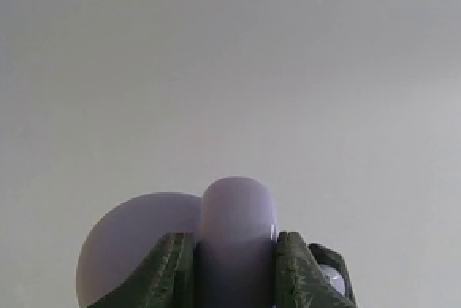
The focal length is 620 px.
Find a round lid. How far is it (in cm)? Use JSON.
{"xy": [130, 245], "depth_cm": 16.3}
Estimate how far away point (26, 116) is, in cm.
71.8
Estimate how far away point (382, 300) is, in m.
0.832
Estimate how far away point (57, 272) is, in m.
0.722
